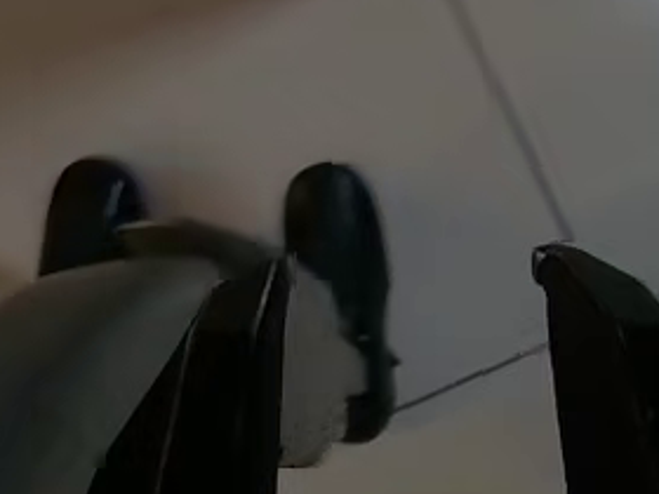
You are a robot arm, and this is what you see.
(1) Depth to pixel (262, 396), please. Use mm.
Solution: 95 mm
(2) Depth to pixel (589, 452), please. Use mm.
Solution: 95 mm
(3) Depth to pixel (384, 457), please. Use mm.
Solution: 710 mm
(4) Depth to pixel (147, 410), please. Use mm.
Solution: 88 mm
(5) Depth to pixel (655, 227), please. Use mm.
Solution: 635 mm
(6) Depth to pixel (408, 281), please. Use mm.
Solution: 673 mm
